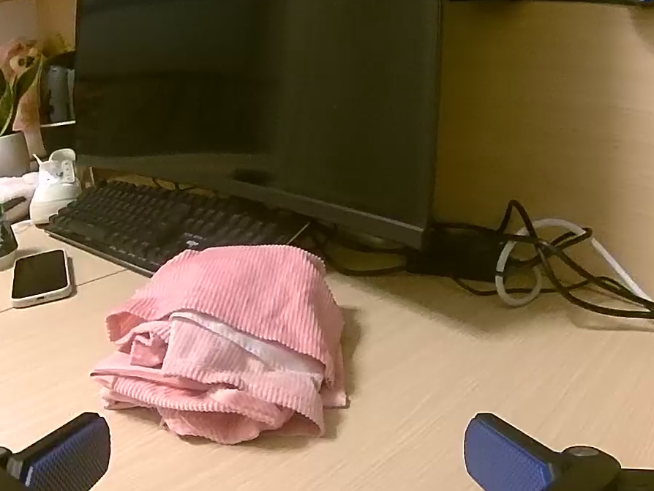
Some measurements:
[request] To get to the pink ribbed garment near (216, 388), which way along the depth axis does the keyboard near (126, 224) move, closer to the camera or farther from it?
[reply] closer
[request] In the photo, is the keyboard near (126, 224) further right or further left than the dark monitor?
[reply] left
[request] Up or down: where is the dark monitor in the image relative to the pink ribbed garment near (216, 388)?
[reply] up
